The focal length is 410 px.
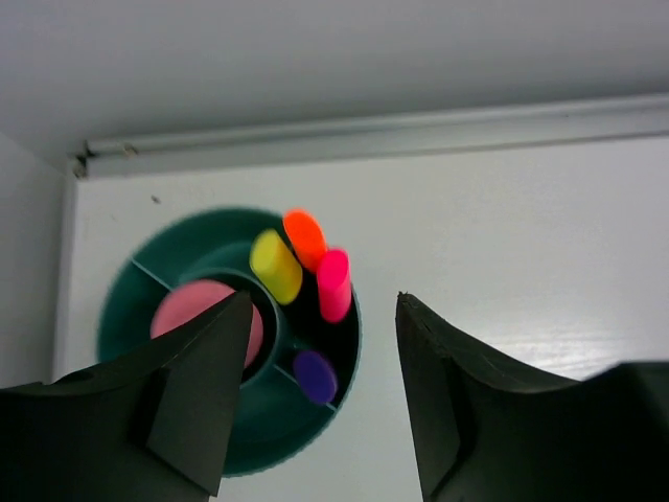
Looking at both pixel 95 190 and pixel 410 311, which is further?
pixel 95 190

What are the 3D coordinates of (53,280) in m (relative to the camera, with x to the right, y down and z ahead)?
(-0.304, 0.032, 0.433)

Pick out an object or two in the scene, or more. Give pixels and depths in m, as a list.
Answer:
- pink tube (191, 302): 0.173 m

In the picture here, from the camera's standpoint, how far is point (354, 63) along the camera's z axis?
34.6 centimetres

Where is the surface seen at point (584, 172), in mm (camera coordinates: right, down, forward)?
(218, -70, 359)

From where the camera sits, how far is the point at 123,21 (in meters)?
0.283

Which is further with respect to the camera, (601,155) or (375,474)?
(601,155)

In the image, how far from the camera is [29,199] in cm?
41.4

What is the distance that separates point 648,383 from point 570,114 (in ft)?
1.434

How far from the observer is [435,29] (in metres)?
0.319

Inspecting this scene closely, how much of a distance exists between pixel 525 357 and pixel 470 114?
226 millimetres

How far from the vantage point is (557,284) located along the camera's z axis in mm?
333

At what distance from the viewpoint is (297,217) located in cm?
21.2

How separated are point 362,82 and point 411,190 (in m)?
0.110

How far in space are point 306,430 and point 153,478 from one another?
0.164 metres

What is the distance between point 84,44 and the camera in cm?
29.9

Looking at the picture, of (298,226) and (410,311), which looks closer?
(410,311)

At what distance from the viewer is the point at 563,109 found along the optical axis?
15.50 inches
